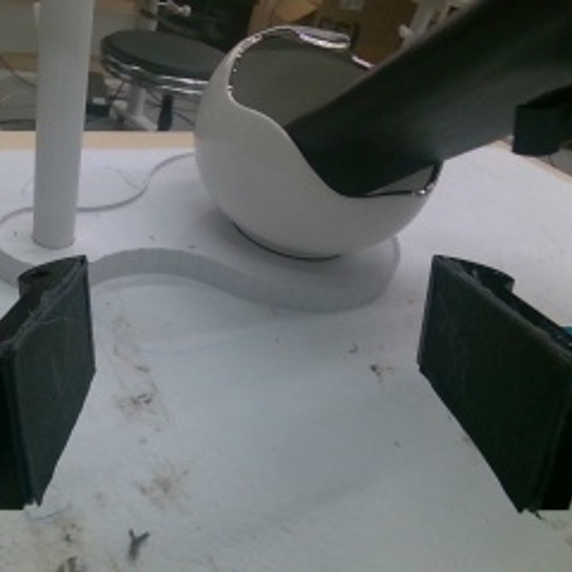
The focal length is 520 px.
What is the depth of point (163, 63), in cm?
106.3
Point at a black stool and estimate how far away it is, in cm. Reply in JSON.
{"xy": [165, 63], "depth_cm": 106.8}
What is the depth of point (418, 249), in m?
0.371
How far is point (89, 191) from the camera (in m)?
0.306
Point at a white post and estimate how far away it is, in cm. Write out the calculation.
Position in the image: (58, 127)
Endpoints: (37, 121), (82, 125)
Apparent size = √((82 - 37)² + (125 - 121)²) = 45 px
Physical size ≈ 1.9 cm
Distance = focal length · physical size / apparent size = 520 · 1.9 / 45 = 22.0 cm
